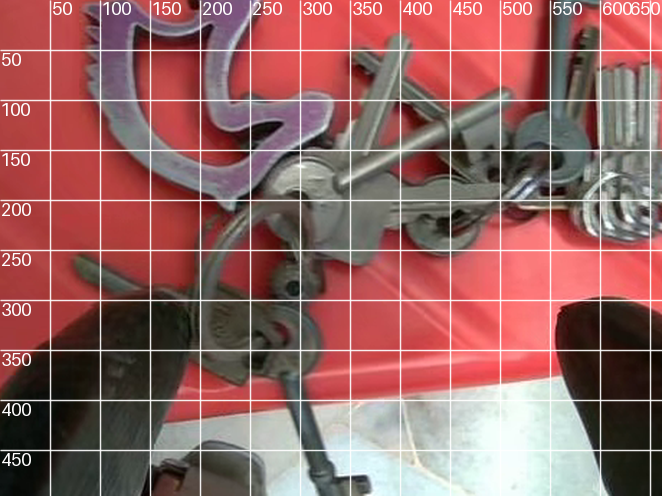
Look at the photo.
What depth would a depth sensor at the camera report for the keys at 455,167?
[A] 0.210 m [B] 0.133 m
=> B
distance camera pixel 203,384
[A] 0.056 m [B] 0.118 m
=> B
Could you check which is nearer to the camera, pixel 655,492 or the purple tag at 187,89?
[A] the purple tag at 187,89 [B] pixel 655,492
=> B
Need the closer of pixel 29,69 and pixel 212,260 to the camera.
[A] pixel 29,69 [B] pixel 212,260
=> B
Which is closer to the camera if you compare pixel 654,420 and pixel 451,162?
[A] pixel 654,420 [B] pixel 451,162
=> A
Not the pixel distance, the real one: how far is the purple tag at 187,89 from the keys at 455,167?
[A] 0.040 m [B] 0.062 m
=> B
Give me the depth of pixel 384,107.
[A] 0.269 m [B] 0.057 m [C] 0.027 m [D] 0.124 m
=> D
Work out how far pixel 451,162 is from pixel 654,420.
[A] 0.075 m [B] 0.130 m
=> A
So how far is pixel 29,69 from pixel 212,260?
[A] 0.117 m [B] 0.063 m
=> B
